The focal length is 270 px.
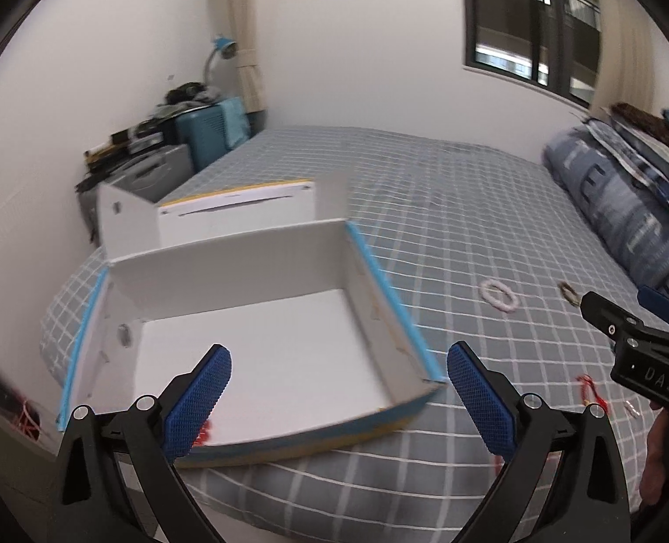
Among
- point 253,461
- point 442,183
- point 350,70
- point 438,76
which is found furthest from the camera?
point 350,70

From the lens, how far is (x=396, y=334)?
0.240 m

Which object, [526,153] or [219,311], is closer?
[219,311]

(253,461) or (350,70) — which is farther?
(350,70)

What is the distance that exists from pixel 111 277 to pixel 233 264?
0.579 feet

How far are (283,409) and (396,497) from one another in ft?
0.503

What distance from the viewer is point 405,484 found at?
0.191 m

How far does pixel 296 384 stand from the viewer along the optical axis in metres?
0.288

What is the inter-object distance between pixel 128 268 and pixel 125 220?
0.111 metres

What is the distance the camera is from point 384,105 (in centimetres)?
104.3

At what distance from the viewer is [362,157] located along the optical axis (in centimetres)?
94.0

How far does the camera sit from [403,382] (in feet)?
0.783

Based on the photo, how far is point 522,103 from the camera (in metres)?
0.809

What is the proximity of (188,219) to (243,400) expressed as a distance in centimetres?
38.7

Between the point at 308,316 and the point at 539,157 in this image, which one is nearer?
the point at 308,316

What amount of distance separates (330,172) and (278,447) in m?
0.821

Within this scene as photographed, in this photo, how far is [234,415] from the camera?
0.829ft

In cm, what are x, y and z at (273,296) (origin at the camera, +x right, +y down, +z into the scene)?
(-8.7, 3.6, 38.0)

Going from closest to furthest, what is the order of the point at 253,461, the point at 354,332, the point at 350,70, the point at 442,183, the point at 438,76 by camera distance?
the point at 253,461 < the point at 354,332 < the point at 442,183 < the point at 438,76 < the point at 350,70

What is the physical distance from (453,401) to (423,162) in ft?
2.905

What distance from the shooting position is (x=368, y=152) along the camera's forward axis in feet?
3.161

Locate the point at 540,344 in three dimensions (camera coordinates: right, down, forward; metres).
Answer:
(0.310, 0.109, 0.306)

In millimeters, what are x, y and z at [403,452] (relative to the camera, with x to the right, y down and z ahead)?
(69, 183, 220)
